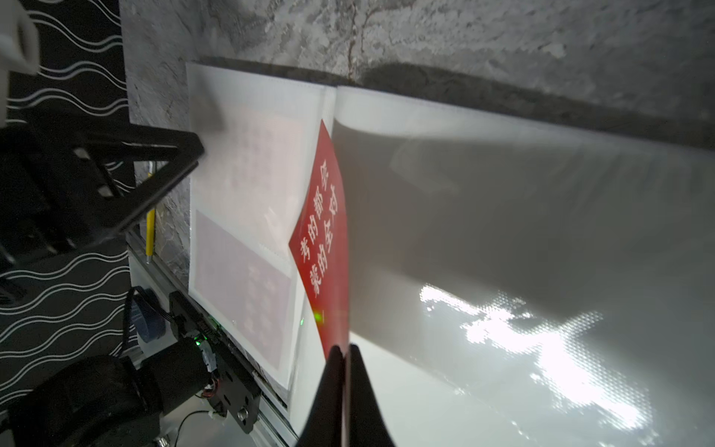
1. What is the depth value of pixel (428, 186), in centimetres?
11.2 centimetres
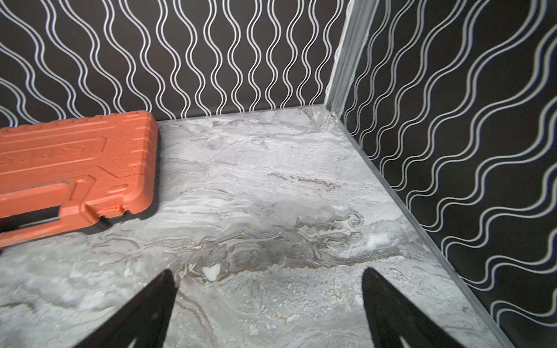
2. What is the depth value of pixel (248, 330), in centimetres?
20.8 centimetres
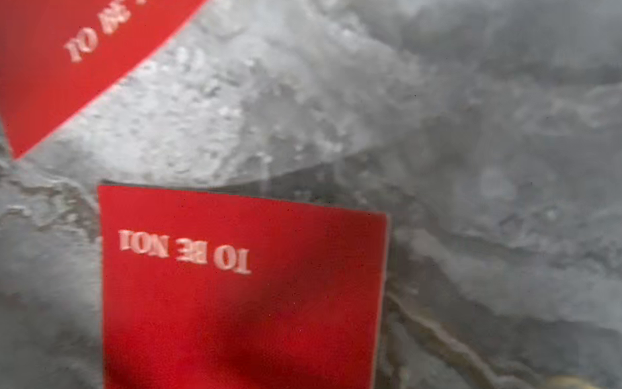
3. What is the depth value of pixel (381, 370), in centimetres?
10.5 centimetres
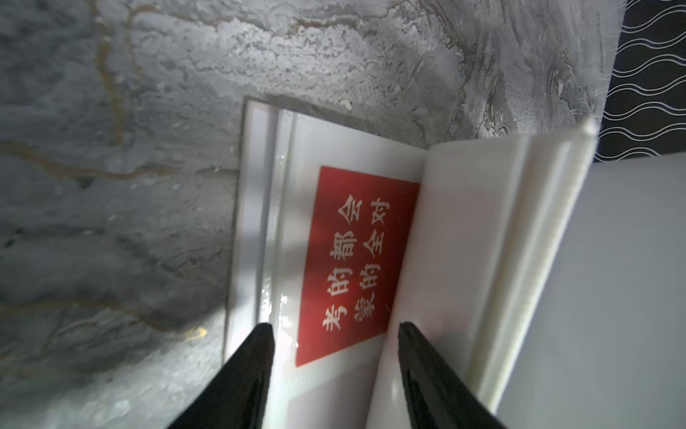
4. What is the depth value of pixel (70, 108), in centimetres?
7.1 centimetres
